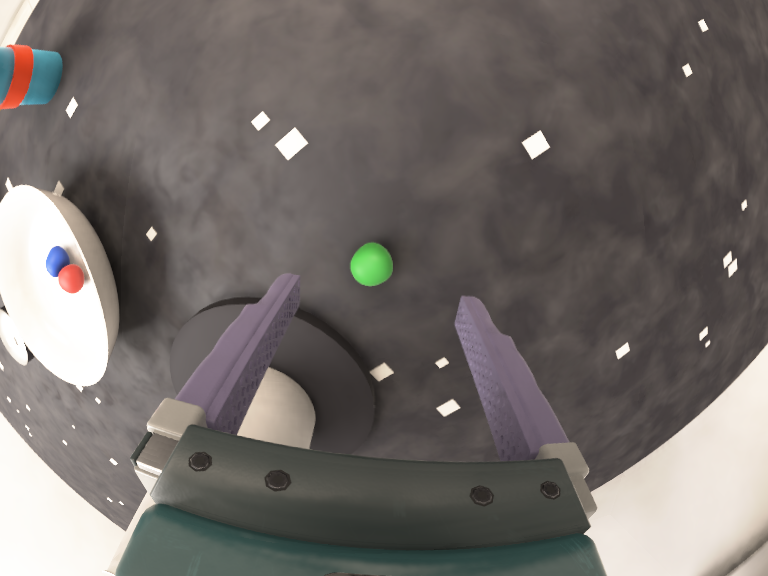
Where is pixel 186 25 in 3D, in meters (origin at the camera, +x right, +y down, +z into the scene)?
(-0.140, -0.186, 0.156)

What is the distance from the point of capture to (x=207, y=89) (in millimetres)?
177

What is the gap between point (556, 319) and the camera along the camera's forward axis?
0.795 ft

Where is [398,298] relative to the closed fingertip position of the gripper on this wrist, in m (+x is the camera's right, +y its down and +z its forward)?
(0.012, 0.001, 0.068)

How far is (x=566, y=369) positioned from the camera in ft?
0.86

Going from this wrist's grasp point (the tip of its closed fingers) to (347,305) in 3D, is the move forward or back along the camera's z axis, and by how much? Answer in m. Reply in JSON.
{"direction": "forward", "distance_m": 0.070}

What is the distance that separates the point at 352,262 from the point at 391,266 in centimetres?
2.4

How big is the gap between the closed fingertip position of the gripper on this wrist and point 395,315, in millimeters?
75

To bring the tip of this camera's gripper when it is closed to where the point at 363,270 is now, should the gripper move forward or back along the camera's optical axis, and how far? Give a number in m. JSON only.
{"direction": "forward", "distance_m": 0.034}

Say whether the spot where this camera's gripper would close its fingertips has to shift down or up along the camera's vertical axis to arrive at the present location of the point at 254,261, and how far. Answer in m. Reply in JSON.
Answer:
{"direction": "up", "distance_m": 0.025}

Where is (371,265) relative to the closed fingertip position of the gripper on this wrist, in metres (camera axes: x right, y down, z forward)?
(-0.005, -0.020, 0.033)

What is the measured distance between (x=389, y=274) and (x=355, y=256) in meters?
0.02

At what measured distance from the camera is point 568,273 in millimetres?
227

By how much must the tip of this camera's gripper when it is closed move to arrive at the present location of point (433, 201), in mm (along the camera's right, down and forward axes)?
(34, -62, 41)

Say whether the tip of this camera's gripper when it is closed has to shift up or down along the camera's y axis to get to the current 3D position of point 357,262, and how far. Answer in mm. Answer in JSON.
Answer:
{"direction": "up", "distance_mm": 22}

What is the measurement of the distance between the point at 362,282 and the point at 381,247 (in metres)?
0.03

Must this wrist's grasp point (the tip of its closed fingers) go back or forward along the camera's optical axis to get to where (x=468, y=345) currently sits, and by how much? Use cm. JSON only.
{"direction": "back", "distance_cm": 2.6}

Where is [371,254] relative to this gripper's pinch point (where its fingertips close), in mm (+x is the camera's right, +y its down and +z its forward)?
(-5, -26, 33)

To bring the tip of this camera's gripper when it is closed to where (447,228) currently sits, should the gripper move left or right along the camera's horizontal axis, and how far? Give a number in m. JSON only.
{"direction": "right", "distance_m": 0.044}

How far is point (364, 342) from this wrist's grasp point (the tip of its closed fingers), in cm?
9.1
